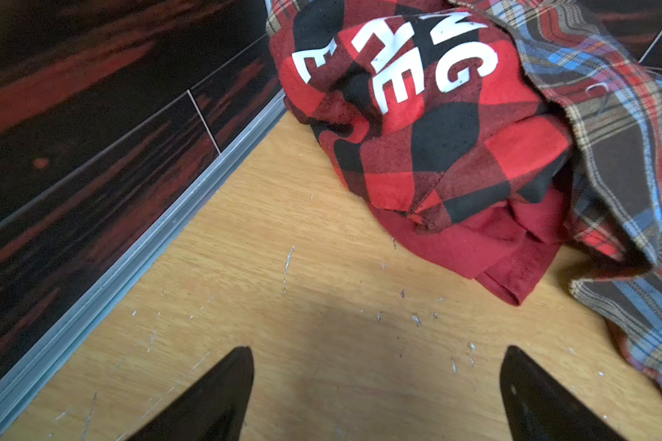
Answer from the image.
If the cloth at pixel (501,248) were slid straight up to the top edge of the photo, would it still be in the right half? yes
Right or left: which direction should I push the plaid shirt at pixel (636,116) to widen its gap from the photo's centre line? right
